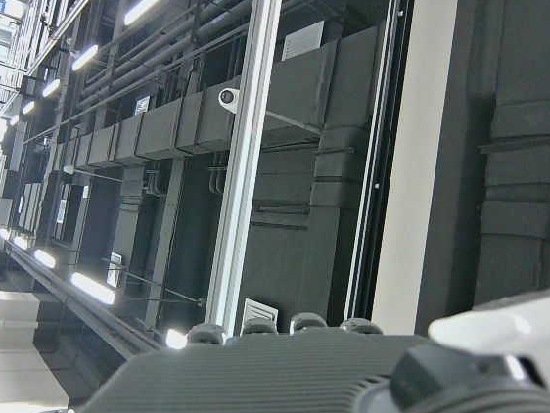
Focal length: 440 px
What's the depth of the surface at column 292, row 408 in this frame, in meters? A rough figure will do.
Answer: roughly 0.09 m
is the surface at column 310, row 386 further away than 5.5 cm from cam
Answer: yes
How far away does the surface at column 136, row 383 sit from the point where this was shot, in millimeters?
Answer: roughly 102 mm
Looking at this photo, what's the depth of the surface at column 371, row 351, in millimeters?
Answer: roughly 118 mm
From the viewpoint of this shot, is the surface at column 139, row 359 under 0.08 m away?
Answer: no
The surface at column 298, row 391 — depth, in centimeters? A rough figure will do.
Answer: roughly 10 cm
